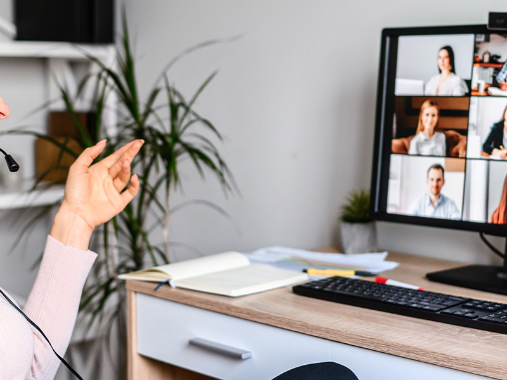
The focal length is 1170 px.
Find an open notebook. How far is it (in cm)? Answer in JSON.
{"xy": [218, 275], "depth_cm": 184.5}
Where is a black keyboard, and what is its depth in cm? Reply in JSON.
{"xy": [431, 304], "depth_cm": 162.5}
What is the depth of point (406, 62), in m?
1.911
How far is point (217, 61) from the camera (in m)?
2.498
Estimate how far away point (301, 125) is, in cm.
231.7
